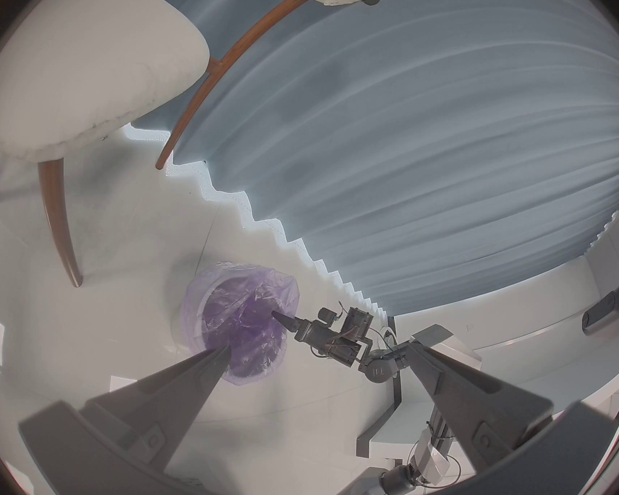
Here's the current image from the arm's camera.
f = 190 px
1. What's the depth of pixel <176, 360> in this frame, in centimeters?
38.2 cm.
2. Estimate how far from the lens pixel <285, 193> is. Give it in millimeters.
721 mm.
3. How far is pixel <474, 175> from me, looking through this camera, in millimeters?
548 mm.
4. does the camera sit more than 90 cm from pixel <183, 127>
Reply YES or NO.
NO.
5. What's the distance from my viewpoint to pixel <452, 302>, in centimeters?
165.0 cm.
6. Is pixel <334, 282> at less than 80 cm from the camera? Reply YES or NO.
NO.
